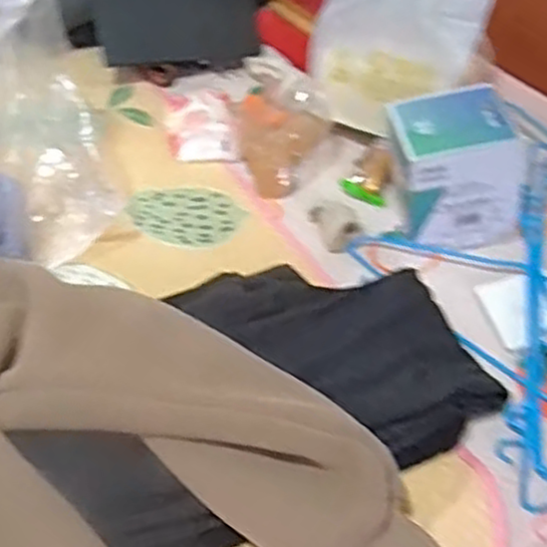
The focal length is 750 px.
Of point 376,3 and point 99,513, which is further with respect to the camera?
point 376,3

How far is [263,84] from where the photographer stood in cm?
117.8

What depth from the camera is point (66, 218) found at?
0.88m

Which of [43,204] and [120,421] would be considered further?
[43,204]

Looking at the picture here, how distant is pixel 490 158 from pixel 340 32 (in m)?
0.33

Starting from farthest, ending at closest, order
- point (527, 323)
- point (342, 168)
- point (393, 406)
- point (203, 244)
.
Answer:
point (342, 168) > point (203, 244) > point (527, 323) > point (393, 406)

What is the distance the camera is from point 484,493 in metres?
0.66

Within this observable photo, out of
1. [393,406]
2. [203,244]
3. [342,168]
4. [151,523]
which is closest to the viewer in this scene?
[151,523]

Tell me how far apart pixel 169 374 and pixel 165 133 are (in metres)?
0.50

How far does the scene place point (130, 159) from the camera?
3.308 feet

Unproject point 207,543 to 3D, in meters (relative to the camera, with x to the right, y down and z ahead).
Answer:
(-0.057, 0.235, 0.639)

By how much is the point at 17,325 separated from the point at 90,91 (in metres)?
0.51

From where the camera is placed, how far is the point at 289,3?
133.4 cm

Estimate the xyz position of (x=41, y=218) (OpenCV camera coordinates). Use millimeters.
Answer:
(-271, -64, 866)

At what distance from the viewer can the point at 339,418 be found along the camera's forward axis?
0.63 metres

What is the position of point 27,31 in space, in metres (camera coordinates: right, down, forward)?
(-0.286, -0.281, 0.873)

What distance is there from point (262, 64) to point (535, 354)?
0.64 meters

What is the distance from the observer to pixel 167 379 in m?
0.65

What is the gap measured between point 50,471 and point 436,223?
0.52 meters

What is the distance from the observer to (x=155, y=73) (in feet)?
3.83

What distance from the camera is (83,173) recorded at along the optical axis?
906 millimetres

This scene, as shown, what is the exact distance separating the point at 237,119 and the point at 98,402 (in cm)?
52.5

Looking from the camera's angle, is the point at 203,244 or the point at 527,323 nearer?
the point at 527,323
